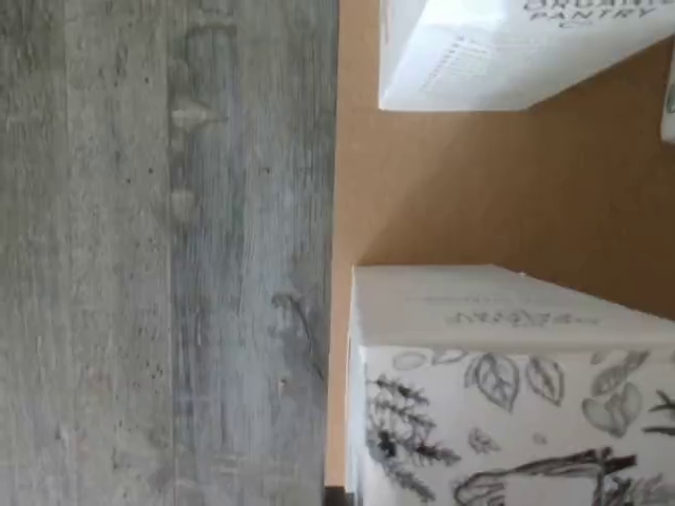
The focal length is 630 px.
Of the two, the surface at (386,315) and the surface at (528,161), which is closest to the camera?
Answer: surface at (386,315)
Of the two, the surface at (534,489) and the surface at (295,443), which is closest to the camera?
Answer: surface at (534,489)
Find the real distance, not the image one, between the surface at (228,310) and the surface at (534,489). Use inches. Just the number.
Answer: 10.8
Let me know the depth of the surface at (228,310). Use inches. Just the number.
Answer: 14.3
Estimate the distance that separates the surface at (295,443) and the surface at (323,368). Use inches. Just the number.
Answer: 1.9
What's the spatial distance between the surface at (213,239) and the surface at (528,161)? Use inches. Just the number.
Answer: 6.9
